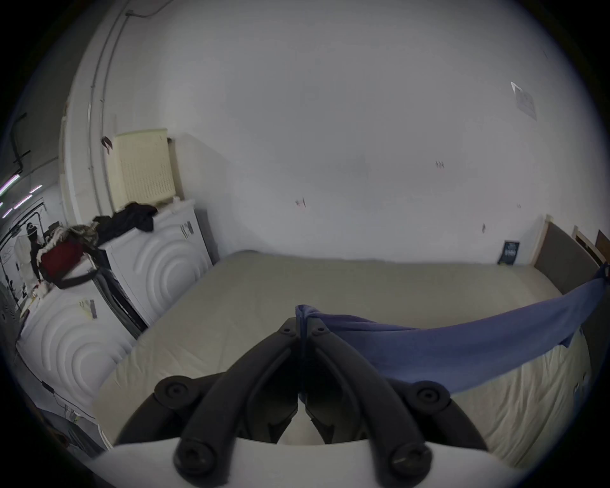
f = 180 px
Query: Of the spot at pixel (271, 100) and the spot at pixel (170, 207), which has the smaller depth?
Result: the spot at pixel (271, 100)
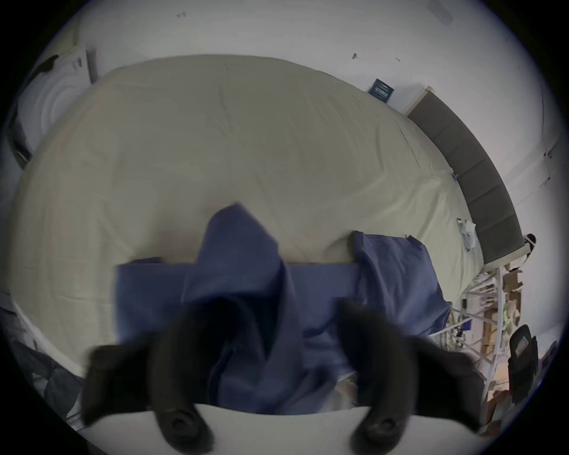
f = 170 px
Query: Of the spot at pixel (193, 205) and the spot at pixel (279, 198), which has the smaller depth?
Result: the spot at pixel (193, 205)
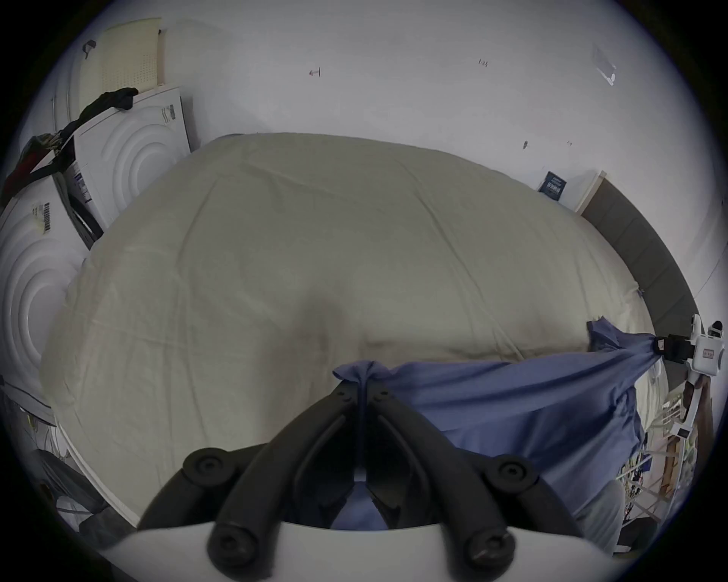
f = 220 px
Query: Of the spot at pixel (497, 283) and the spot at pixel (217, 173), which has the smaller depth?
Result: the spot at pixel (497, 283)
